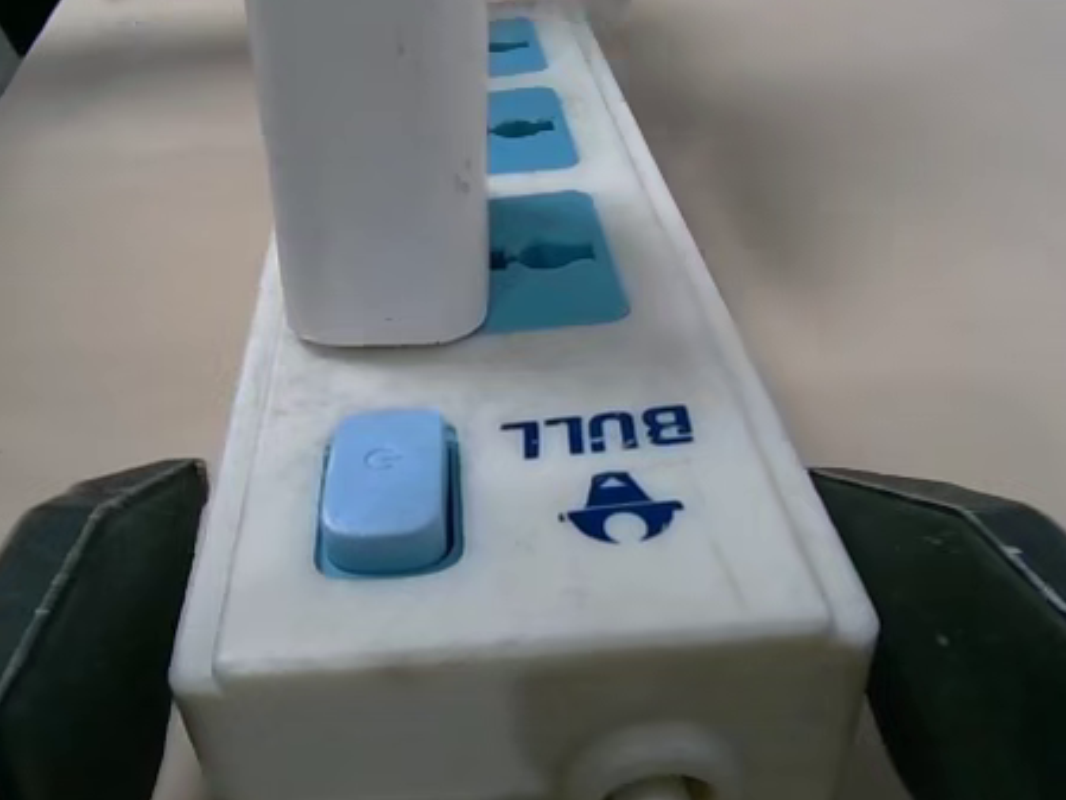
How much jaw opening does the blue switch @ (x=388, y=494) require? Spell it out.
one centimetre

